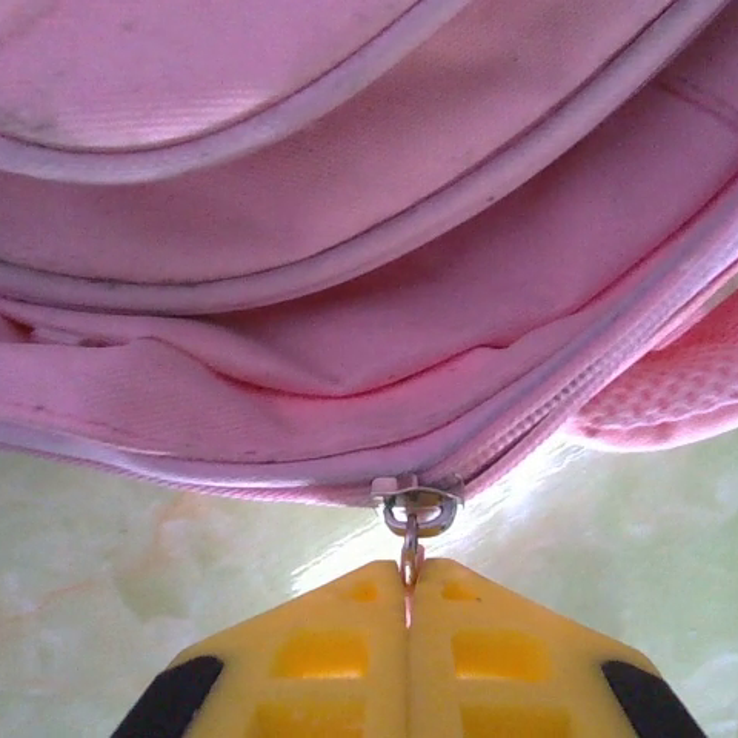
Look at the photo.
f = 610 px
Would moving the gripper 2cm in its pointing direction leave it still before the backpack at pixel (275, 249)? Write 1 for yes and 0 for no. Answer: 1
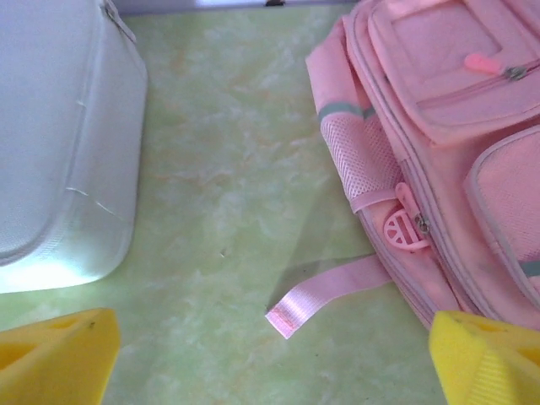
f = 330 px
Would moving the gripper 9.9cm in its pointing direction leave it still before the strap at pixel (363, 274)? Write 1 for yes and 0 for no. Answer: 1
